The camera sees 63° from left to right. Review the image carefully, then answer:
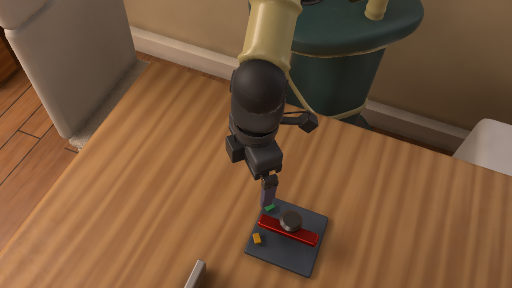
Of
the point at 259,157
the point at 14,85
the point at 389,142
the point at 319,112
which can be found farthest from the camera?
the point at 14,85

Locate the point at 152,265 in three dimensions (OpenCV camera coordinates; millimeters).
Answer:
(-216, 254, 874)

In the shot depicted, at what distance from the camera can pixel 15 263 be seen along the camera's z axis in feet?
2.830

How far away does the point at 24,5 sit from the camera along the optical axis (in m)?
1.014

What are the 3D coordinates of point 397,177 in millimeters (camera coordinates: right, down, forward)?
(349, 83, 1032)

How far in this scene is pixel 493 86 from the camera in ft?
5.759

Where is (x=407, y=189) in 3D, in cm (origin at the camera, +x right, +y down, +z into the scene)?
(36.7, 11.0, 101.4)

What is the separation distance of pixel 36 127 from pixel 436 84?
1867 millimetres

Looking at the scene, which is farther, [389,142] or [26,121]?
[26,121]

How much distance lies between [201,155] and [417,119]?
1.338m

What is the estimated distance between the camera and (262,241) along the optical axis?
2.962 feet

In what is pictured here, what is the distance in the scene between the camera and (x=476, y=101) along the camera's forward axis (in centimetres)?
184.4

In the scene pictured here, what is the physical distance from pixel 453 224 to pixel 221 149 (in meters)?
0.576

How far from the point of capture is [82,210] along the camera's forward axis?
36.97 inches

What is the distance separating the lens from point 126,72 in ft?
5.113

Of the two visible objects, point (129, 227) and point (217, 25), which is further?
point (217, 25)

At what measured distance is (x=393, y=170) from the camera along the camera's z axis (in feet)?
3.425

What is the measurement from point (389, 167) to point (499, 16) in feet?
2.952

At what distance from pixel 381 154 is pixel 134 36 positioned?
1.659m

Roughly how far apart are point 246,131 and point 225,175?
417mm

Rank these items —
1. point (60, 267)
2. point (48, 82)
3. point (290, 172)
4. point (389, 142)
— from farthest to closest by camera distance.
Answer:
1. point (48, 82)
2. point (389, 142)
3. point (290, 172)
4. point (60, 267)

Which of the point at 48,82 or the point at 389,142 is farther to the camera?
the point at 48,82

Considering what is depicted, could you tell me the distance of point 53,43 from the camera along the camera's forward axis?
1.150 m
